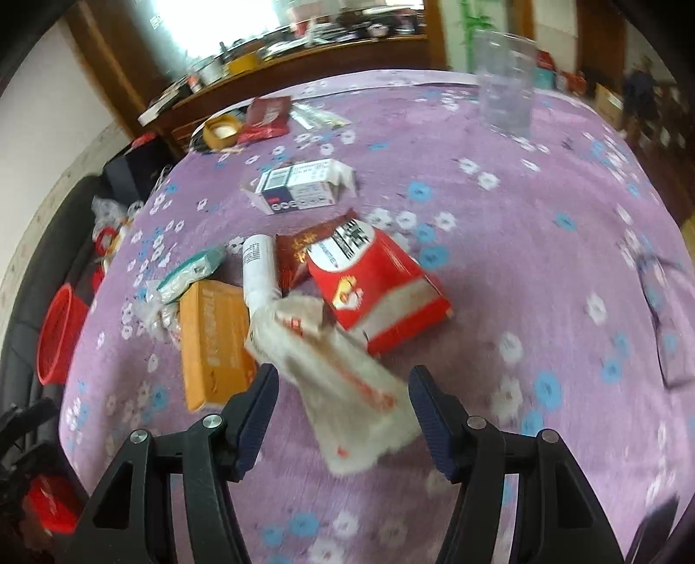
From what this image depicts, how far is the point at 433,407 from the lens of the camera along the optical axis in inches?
3.32

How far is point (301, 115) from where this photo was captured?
1.262ft

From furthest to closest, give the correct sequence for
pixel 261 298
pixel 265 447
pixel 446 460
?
pixel 261 298, pixel 265 447, pixel 446 460

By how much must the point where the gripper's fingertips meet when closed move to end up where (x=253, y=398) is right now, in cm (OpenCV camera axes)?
(-3.4, 0.0, -4.0)

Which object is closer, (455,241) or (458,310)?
(458,310)

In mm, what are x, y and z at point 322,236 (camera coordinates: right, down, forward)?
(-15, -47, 195)

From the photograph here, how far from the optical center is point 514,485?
4.25 inches

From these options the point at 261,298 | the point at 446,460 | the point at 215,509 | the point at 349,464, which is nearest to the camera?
the point at 215,509

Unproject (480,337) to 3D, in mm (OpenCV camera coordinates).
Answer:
(92, 26, 160)

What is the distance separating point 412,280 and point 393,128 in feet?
0.860

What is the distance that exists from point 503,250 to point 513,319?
61 millimetres

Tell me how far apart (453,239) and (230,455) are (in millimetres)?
210

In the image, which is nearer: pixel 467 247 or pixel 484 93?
pixel 467 247

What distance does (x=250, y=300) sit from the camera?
189 millimetres

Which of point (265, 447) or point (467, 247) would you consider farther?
point (467, 247)

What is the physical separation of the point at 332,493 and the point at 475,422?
0.373 ft

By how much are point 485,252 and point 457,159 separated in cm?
13.3

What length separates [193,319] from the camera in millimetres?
167

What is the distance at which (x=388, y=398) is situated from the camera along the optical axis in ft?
0.463

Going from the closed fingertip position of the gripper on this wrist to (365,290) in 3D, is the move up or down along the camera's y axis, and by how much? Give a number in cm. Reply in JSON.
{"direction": "up", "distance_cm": 4.2}

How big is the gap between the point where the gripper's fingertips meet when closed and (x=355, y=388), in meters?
0.022

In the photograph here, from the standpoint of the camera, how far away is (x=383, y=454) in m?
0.140

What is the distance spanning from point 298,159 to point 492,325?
0.915ft

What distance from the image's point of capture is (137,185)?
860 mm

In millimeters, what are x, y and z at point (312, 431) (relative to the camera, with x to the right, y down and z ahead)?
(-20, 85, 157)

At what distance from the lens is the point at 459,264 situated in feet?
0.624

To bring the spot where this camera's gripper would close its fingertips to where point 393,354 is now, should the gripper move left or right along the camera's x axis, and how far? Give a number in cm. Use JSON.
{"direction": "right", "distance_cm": 3.2}
